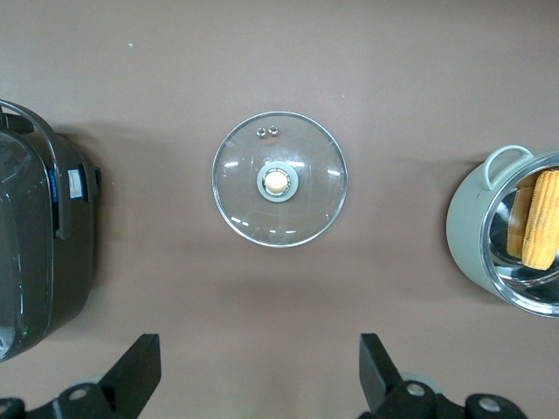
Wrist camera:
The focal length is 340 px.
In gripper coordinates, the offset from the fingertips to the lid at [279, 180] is 0.006 meters right, 0.082 meters up and 0.414 meters forward.
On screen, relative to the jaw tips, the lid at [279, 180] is higher.
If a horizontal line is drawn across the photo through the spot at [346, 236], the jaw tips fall below it.
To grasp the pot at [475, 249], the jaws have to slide right.
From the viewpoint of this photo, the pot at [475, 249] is 0.495 meters away.
